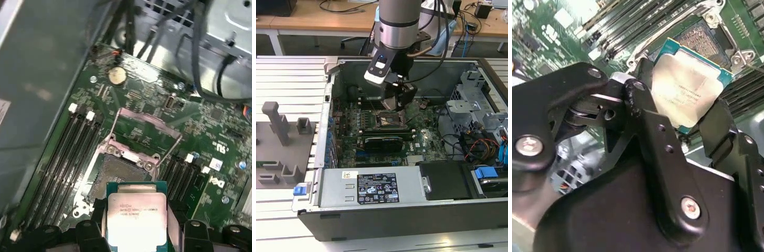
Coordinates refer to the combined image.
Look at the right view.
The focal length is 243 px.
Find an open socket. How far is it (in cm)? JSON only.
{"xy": [700, 37], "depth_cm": 21.3}
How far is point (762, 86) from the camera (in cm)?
23.8
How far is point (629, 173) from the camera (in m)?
0.071
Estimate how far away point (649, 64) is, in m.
0.140
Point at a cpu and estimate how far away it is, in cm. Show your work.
Position in the image: (683, 94)
Edges: (652, 70), (712, 105)
Apparent span = √((712 - 652)² + (105 - 70)²) = 69 px
True span ≈ 4.2 cm
Depth = focal length · true span / apparent span = 243 · 4.2 / 69 = 14.8 cm
